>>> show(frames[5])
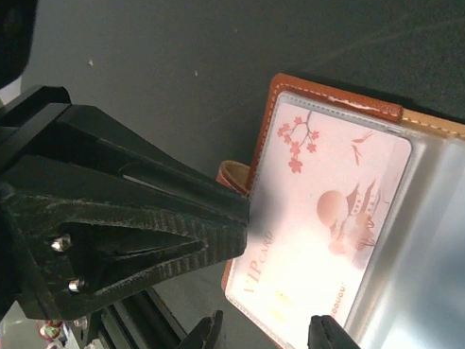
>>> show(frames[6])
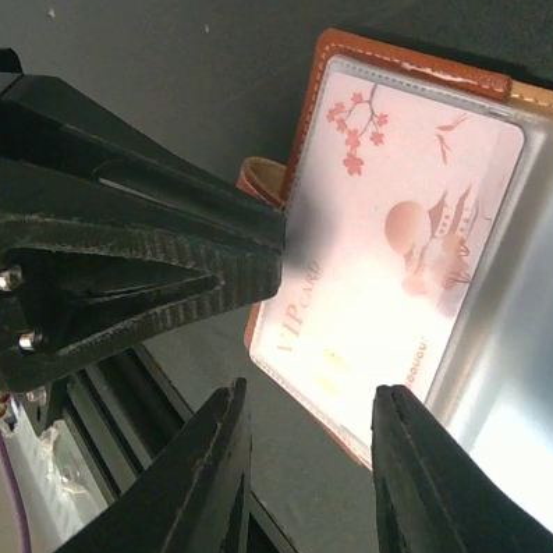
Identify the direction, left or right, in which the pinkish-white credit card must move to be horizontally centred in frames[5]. left
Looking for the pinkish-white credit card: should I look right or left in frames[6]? right
